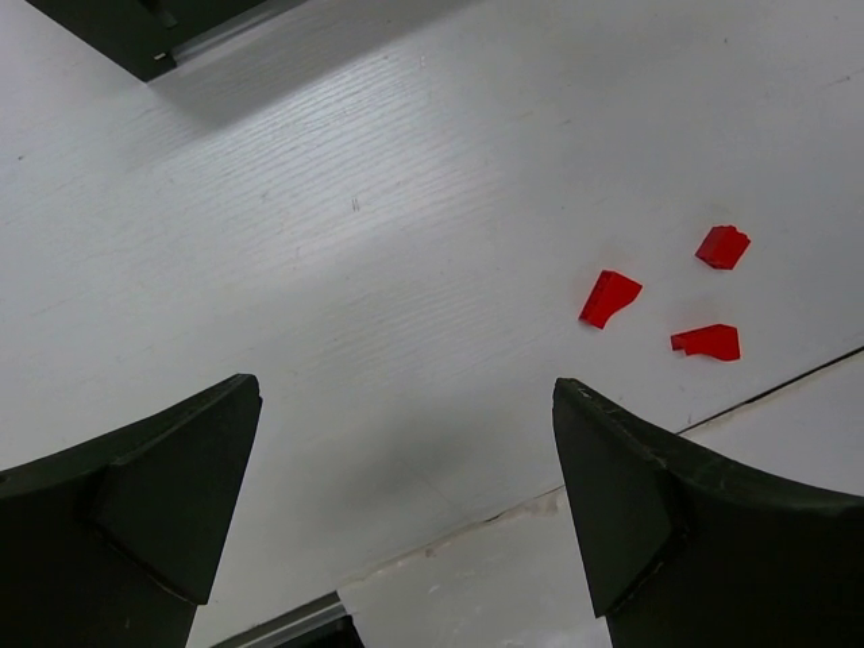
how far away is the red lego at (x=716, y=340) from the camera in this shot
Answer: Roughly 30.1 centimetres.
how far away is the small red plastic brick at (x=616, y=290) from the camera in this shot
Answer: Roughly 29.2 centimetres.
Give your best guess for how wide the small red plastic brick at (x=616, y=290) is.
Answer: 1.8 centimetres, roughly.
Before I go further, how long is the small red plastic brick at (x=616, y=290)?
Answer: Roughly 3.1 centimetres.
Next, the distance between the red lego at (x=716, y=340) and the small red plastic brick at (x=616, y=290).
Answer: ~6.8 centimetres
